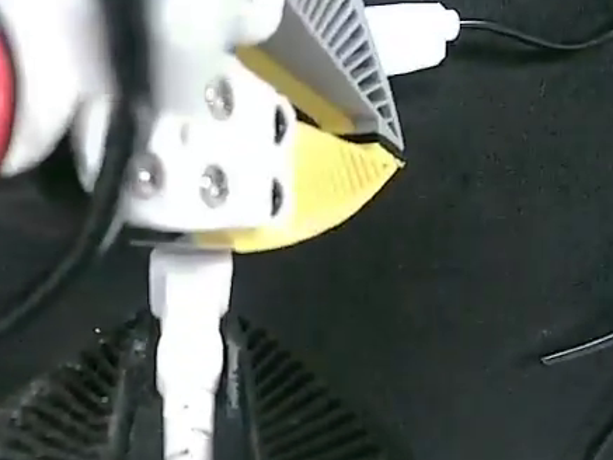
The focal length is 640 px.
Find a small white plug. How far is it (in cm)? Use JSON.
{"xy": [411, 32], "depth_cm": 20.8}
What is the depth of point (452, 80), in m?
0.23
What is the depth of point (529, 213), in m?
0.25
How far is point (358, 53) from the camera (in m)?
0.13
